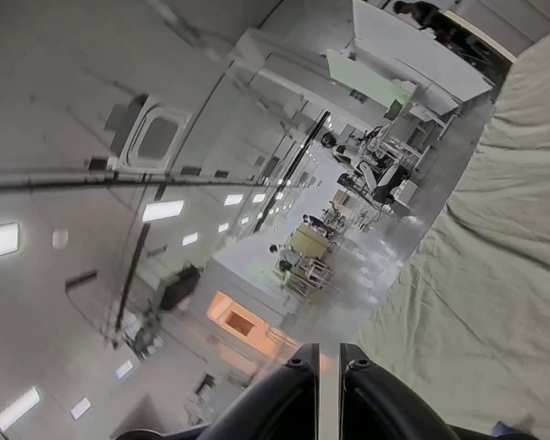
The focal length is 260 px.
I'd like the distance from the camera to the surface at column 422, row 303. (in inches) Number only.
23.7
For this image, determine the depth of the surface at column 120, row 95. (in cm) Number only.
397.4
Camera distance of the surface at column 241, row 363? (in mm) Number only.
6765
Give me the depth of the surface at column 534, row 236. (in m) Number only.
0.314
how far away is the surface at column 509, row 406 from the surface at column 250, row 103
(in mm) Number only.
7983
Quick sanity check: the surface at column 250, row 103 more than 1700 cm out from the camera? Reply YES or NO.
NO
